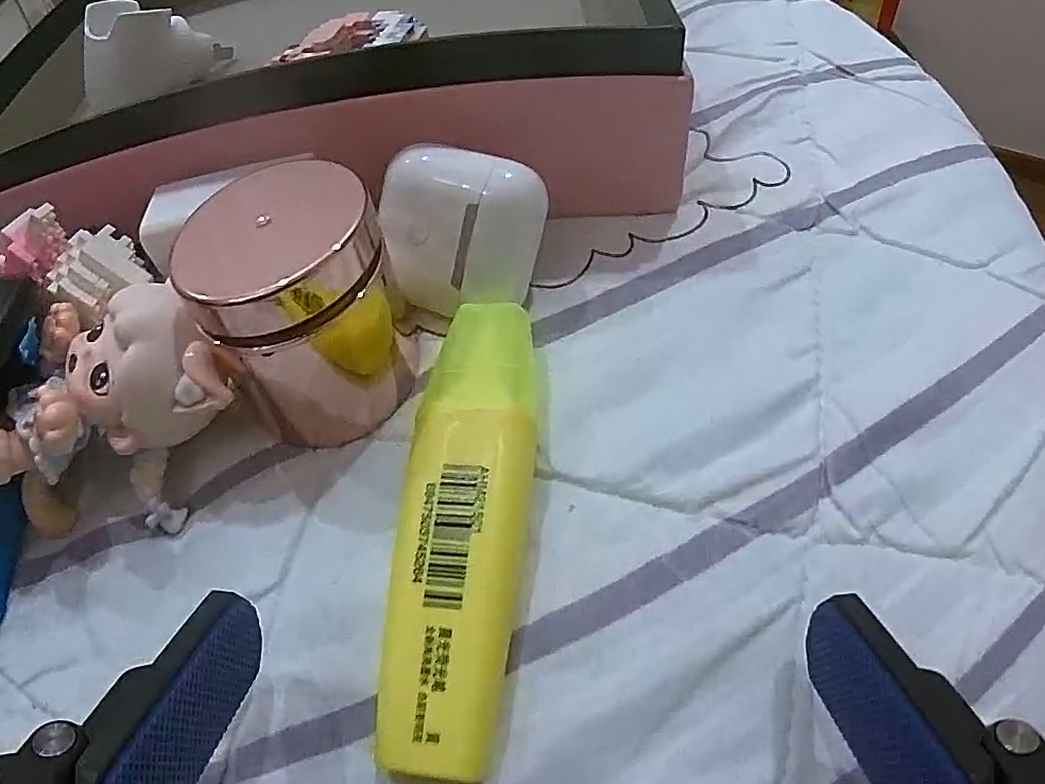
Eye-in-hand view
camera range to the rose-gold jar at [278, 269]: 4.5 in
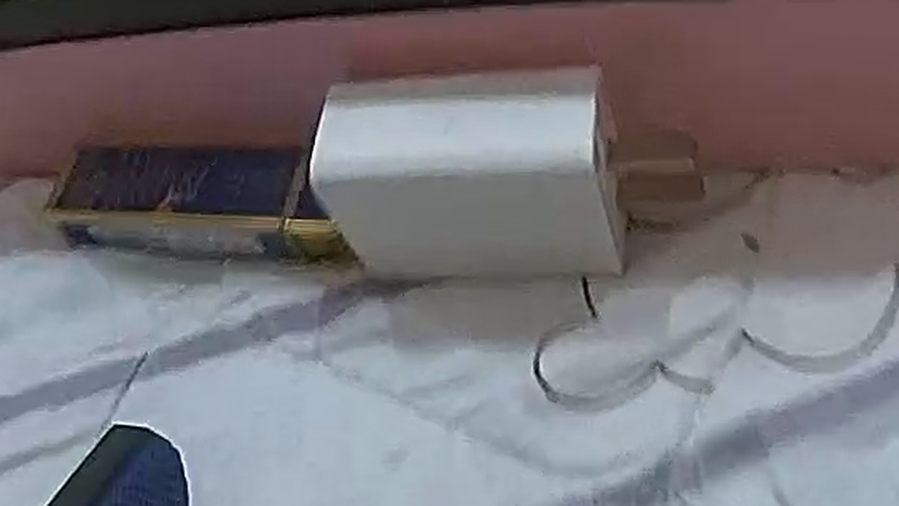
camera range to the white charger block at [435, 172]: 6.3 in
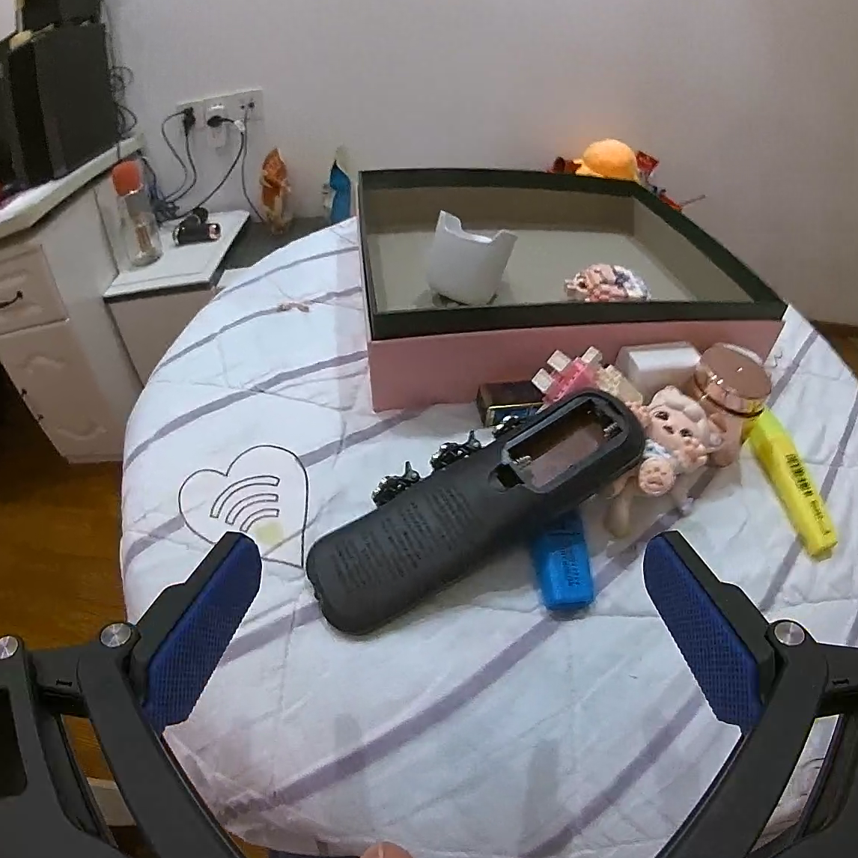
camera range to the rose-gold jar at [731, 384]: 8.0 in
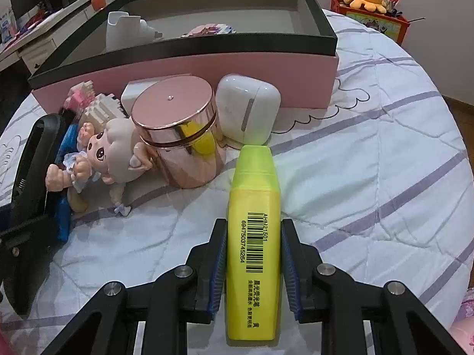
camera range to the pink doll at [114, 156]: 4.6 in
